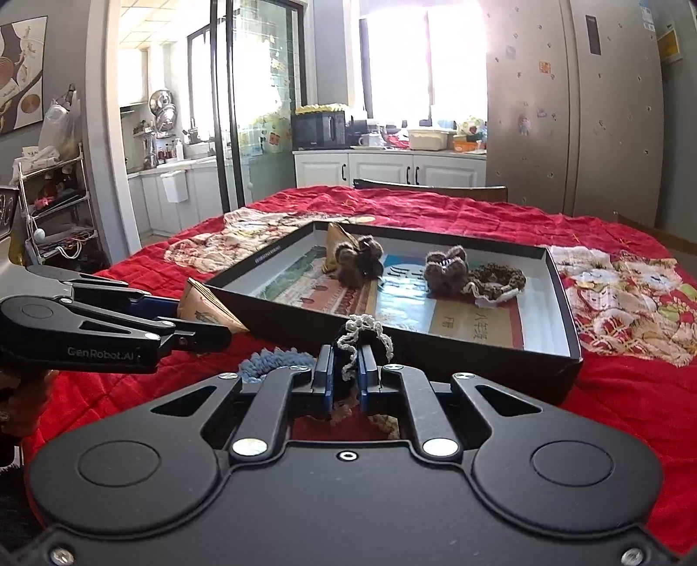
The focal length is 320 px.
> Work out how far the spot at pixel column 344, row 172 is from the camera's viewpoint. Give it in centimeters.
212.2 cm
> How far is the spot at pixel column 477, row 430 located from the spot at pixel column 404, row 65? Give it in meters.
2.598 m
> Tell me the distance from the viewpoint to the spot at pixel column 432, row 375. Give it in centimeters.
21.3 cm
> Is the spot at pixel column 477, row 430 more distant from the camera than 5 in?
no
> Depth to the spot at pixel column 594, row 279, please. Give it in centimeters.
33.4 cm
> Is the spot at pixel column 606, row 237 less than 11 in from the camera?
no
